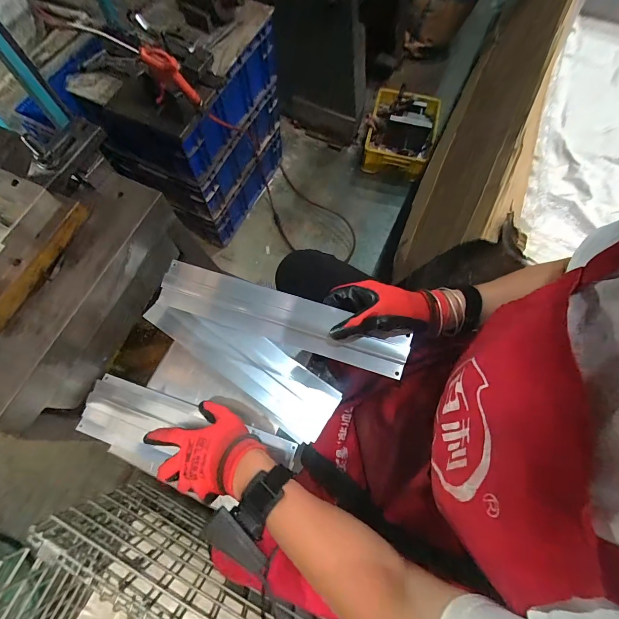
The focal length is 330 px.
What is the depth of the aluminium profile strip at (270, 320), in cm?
41.5
